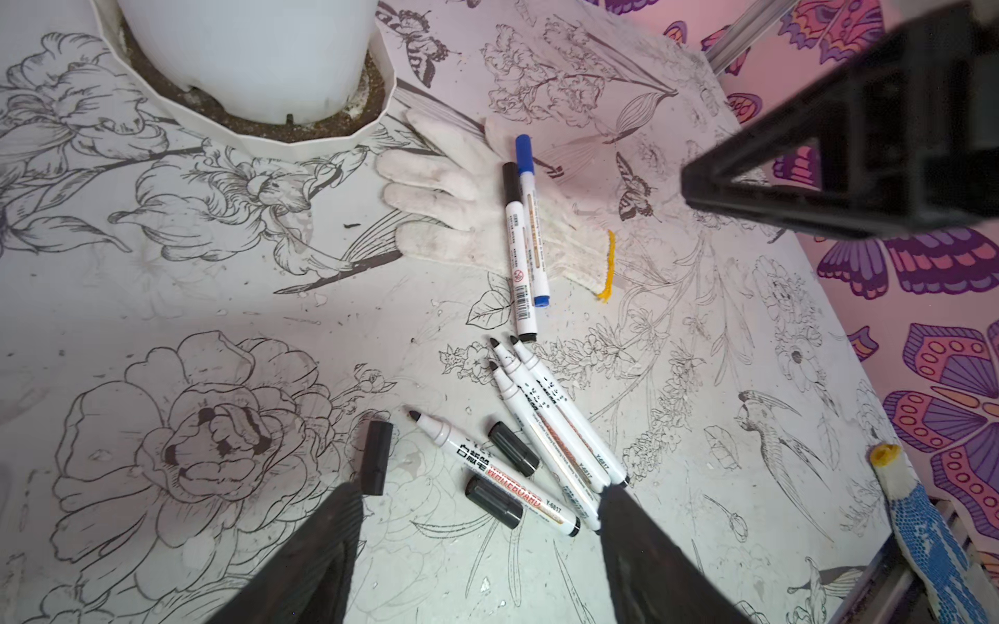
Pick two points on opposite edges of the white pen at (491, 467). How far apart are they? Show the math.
True span ~ 12.7 cm
Endpoints: (409, 410), (579, 529)
Span in the image = sqrt((579 - 409)**2 + (529 - 410)**2) = 208 px
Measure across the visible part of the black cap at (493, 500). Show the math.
True span ~ 3.8 cm
Endpoints: (468, 482), (521, 520)
Span in the image = sqrt((521 - 468)**2 + (520 - 482)**2) = 65 px
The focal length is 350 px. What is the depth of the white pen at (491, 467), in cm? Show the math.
Distance from the camera = focal length * true span / span in the image = 350 * 12.7 / 208 = 21.4 cm
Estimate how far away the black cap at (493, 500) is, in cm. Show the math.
Distance from the camera = focal length * true span / span in the image = 350 * 3.8 / 65 = 20.5 cm
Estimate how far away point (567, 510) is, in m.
0.222
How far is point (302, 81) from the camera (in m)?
0.206
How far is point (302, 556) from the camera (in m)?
0.061
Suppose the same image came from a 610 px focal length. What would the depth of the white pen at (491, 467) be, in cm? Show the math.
Distance from the camera = focal length * true span / span in the image = 610 * 12.7 / 208 = 37.2 cm
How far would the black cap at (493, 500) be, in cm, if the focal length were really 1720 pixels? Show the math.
Distance from the camera = focal length * true span / span in the image = 1720 * 3.8 / 65 = 100.6 cm
